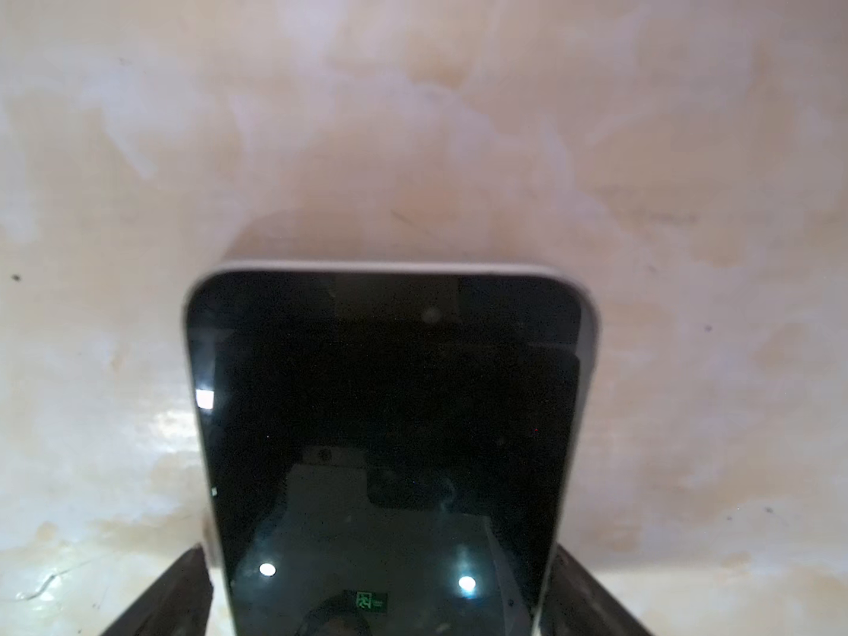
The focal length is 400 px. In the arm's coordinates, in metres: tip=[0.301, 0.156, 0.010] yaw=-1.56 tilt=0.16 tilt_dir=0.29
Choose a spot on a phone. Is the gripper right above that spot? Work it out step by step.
Phone: pixel (383, 400)
Where the gripper would land: (374, 570)
Error right in the picture ≈ 0.001 m
Error up in the picture ≈ 0.045 m
Picture right, in the arm's axes = (cos(yaw), sin(yaw)) = (cos(-1.56), sin(-1.56)) = (0.011, -1.000)
Picture up, in the arm's axes = (-sin(yaw), cos(yaw)) = (1.000, 0.011)
Move = error right × picture right + error up × picture up = 0.001 × (0.011, -1.000) + 0.045 × (1.000, 0.011) = (0.045, -0.001) m
Target = tip + move = (0.301, 0.156) + (0.045, -0.001) = (0.346, 0.155) m
Length of the move = √(0.045² + (-0.001)²) = 0.045 m
Lined up (within 0.02 m)? 0.045 ≥ 0.02, so no
